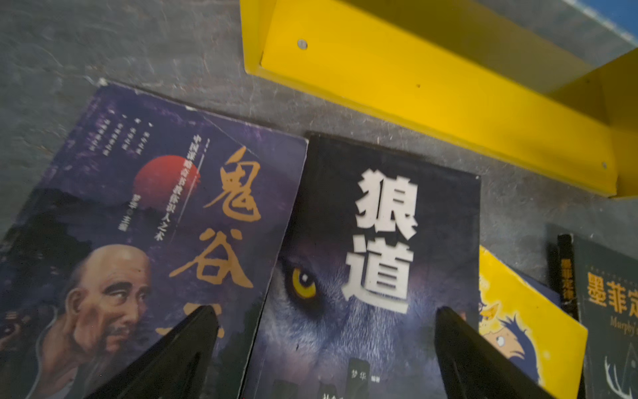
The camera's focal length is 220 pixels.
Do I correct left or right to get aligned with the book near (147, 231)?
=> left
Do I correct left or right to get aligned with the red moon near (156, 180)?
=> left
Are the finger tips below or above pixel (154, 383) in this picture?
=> The finger tips appear above pixel (154, 383) in the picture.
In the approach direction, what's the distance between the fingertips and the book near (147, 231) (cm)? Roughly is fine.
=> Close to 5 centimetres.
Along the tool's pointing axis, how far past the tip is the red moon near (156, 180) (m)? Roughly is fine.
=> Something like 0.07 metres.
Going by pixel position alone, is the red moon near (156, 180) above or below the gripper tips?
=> The red moon near (156, 180) appears above the gripper tips in the image.
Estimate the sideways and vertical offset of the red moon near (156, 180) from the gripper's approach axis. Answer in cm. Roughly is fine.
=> Shift 11 centimetres to the left and 3 centimetres up.
